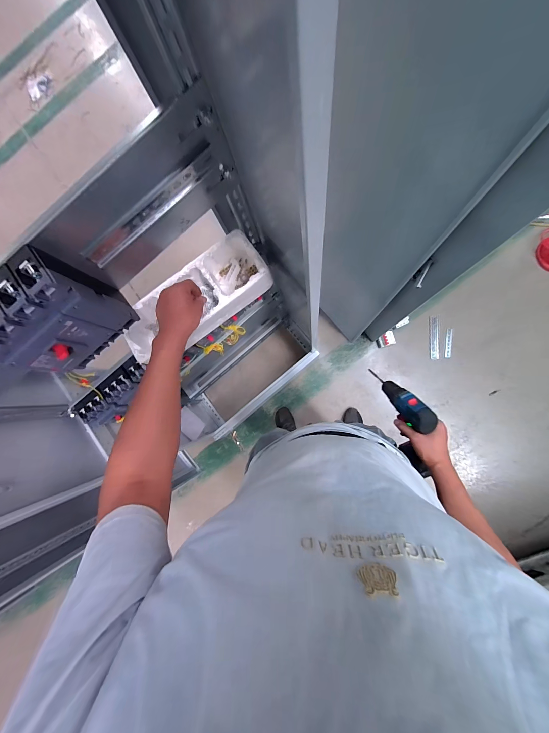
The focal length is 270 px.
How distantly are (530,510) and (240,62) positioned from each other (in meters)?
1.842

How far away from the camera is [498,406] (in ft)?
4.327

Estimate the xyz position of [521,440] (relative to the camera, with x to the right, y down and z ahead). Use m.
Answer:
(1.190, 0.357, 1.293)

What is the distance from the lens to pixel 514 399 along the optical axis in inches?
50.89

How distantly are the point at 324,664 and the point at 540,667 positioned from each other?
0.438ft

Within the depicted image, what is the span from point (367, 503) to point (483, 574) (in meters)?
0.098

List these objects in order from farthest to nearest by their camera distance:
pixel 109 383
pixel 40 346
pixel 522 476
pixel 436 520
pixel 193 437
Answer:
1. pixel 522 476
2. pixel 193 437
3. pixel 109 383
4. pixel 40 346
5. pixel 436 520

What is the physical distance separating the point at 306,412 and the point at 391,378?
487 mm

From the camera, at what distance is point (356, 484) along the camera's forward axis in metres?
0.311

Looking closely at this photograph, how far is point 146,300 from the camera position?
1.893 feet

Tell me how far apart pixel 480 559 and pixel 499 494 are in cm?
149.1

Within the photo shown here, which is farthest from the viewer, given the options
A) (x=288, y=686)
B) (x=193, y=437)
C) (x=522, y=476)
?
(x=522, y=476)

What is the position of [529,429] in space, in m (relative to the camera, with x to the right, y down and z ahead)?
(1.217, 0.302, 1.282)

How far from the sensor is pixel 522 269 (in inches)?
55.35

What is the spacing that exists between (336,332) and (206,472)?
1.082m

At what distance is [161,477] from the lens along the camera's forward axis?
0.386 metres

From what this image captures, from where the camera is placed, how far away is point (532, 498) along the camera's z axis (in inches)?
49.02

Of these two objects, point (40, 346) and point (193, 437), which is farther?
point (193, 437)

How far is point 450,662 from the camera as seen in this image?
15.6 cm

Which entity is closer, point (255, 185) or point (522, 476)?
point (255, 185)

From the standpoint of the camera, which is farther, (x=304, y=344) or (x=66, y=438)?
(x=304, y=344)

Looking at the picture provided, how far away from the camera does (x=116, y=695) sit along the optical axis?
0.537 ft

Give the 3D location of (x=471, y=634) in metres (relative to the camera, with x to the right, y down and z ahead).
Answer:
(0.126, 0.171, 0.172)
